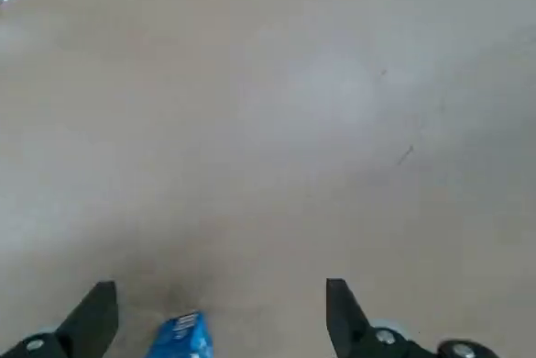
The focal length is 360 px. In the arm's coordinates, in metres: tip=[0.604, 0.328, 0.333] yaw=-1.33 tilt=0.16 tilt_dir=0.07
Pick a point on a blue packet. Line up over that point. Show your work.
Blue packet: pixel (179, 351)
Going straight down, the gripper lands at: (232, 209)
Error right in the picture ≈ -0.057 m
Error up in the picture ≈ -0.141 m
Picture right, in the arm's axes = (cos(yaw), sin(yaw)) = (cos(-1.33), sin(-1.33)) = (0.238, -0.971)
Picture up, in the arm's axes = (-sin(yaw), cos(yaw)) = (0.971, 0.238)
Move = error right * picture right + error up * picture up = -0.057 * (0.238, -0.971) + (-0.141) * (0.971, 0.238) = (-0.150, 0.022) m
Target = tip + move = (0.604, 0.328) + (-0.150, 0.022) = (0.454, 0.350) m
Distance to move = sqrt((-0.150)^2 + 0.022^2) = 0.152 m
Lined up to begin with (within 0.02 m)? 0.152 >= 0.02, so no
